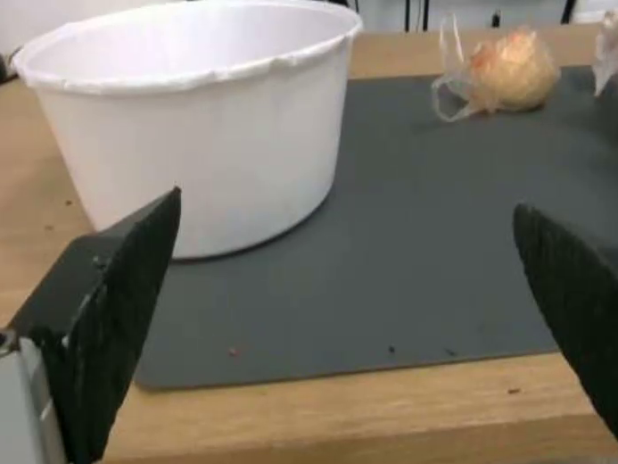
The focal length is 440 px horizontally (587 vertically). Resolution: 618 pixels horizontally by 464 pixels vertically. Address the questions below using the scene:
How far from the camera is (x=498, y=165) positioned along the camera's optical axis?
35.2cm

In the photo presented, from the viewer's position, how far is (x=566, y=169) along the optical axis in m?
0.34

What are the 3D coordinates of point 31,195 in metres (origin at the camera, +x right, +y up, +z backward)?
(-0.222, 0.022, -0.346)

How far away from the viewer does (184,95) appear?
21.0 centimetres

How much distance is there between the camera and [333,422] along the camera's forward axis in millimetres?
187

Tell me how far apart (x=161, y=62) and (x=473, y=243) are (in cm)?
28.7

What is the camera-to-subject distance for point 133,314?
0.321 ft

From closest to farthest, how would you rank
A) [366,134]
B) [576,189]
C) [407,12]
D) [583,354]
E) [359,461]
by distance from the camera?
[583,354] → [359,461] → [576,189] → [366,134] → [407,12]

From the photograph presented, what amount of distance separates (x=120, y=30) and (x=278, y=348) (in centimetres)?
26.9

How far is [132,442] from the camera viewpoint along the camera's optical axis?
0.19 meters

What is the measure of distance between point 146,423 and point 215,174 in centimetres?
9.9

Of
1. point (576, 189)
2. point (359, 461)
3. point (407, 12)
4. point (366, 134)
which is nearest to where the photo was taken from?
point (359, 461)

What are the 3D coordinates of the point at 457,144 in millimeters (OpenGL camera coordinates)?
(134, 59, -384)

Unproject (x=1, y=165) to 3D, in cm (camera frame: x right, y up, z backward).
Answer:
(-28.1, 4.6, -39.3)

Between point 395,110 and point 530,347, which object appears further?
point 395,110

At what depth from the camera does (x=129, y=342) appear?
3.79 inches

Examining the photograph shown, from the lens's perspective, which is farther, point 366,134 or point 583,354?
point 366,134

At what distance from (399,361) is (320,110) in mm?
120

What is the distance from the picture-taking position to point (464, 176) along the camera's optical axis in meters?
0.34

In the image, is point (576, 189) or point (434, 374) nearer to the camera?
point (434, 374)

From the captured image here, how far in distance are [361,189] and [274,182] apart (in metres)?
0.09

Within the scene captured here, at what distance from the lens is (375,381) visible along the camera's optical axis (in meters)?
0.20

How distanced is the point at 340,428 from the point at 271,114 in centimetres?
12.5
